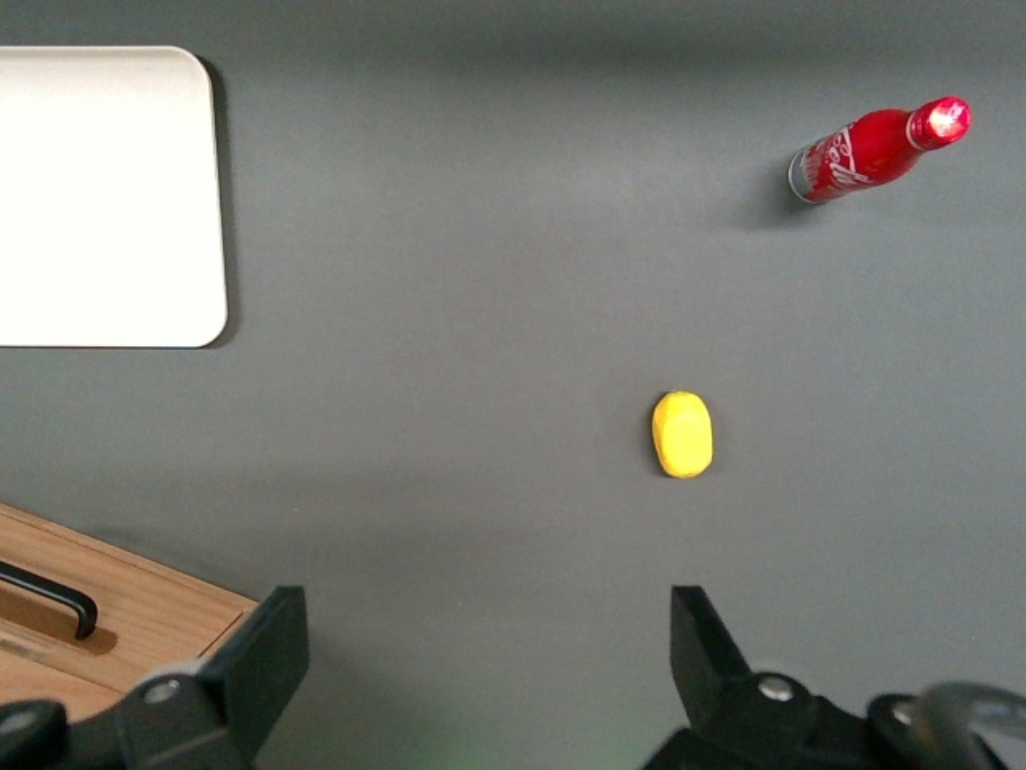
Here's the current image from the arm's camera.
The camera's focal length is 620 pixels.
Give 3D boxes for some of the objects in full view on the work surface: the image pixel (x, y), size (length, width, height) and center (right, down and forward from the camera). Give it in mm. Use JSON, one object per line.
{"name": "red bottle", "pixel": [880, 146], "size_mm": [46, 41, 183], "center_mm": [257, -168, 458]}
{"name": "yellow oval object", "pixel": [682, 424], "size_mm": [71, 49, 46], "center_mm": [153, 43, 563]}

